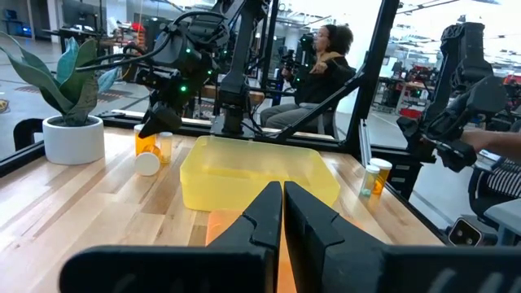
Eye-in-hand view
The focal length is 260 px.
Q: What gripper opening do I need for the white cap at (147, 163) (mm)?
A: Looks like 47 millimetres.
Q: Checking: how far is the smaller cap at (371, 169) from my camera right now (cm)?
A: 55.4 centimetres, roughly.
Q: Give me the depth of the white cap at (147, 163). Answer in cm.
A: About 50.9 centimetres.
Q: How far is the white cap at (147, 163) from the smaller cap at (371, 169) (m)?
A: About 0.455 metres apart.
